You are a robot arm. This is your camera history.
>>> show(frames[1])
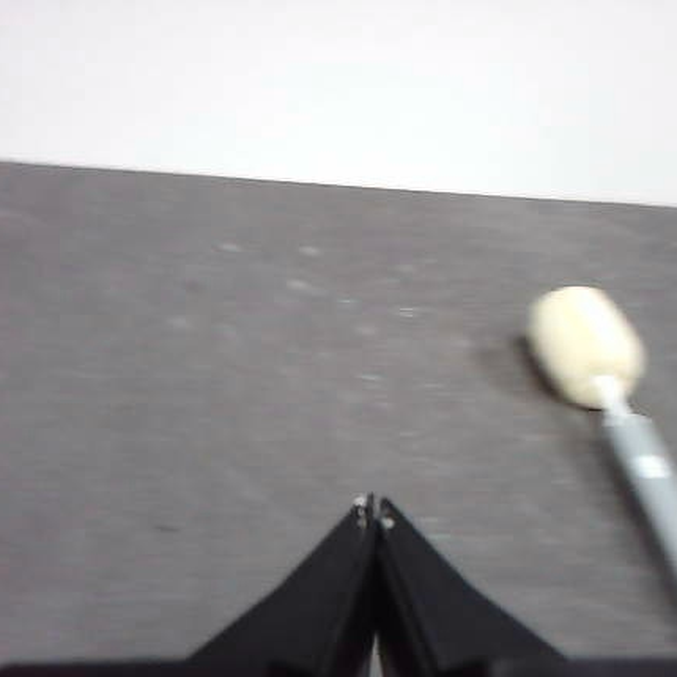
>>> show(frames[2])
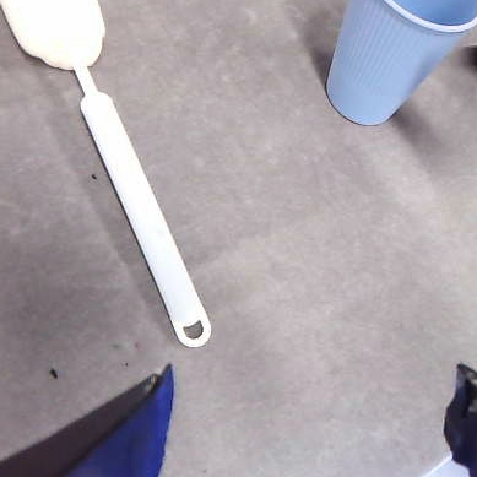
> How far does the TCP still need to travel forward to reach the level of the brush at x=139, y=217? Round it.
About 0.20 m
